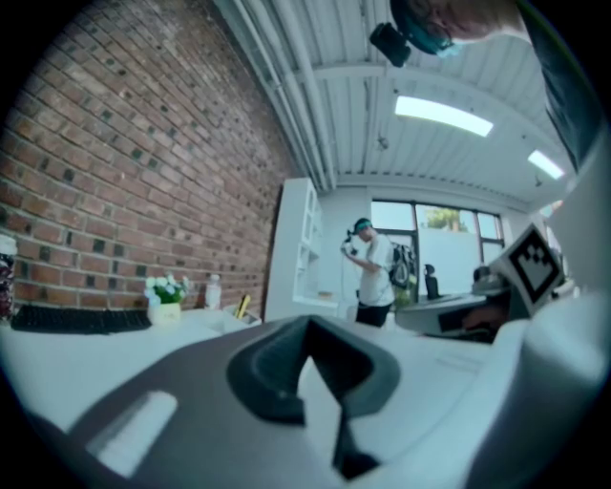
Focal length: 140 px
How far does pixel [295, 241] lie from the point of view of this shot? Round it.
122 centimetres.

Check which of pixel [330, 208] and pixel [310, 158] is farther from the camera.
Pixel [330, 208].

How far off is pixel [381, 173] from whoever took this picture? Round it.
234 centimetres.

Which is closer to the camera if you compare pixel [300, 183] and pixel [395, 196]?
Pixel [300, 183].

